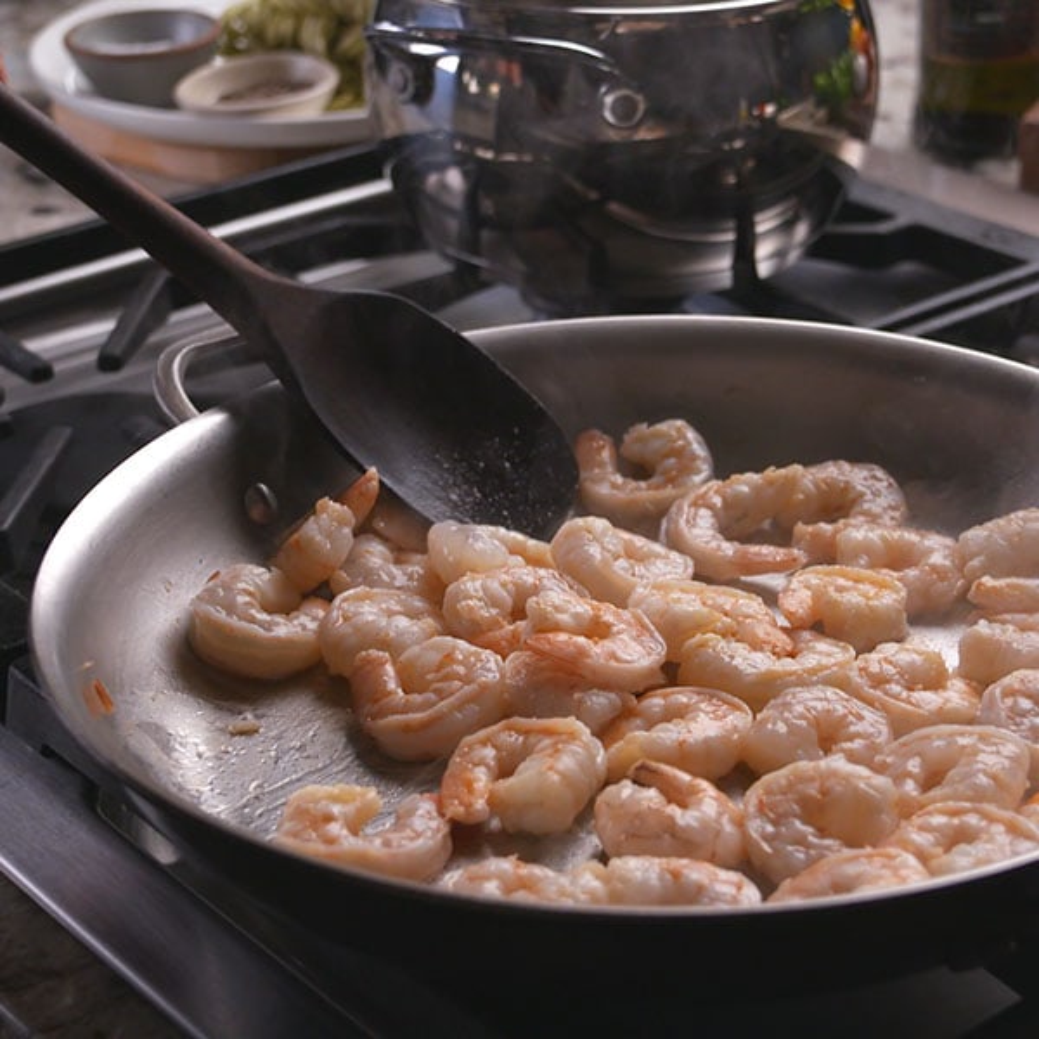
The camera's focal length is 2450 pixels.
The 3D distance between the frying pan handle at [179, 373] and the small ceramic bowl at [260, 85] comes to 0.49 m.
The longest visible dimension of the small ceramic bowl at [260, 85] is 0.09 m.
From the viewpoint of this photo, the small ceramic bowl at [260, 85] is 1.36 m away.
